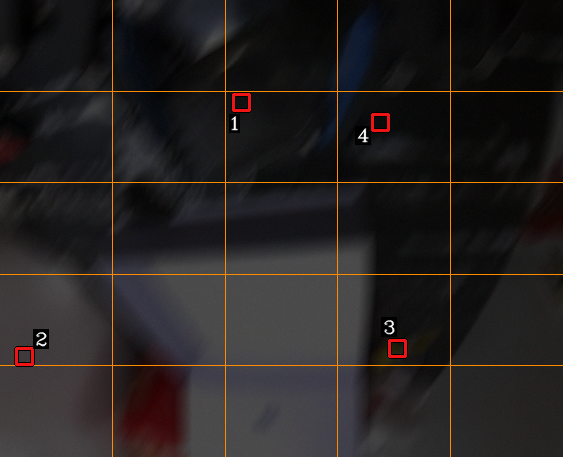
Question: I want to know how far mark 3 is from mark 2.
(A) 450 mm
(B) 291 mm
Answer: (A) 450 mm

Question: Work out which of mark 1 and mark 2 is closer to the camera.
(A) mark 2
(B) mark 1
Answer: (B) mark 1

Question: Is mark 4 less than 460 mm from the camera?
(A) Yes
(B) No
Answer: (A) Yes

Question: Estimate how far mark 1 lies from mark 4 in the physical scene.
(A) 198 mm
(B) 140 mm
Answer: (B) 140 mm

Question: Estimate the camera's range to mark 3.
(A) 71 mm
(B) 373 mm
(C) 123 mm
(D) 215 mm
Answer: (B) 373 mm

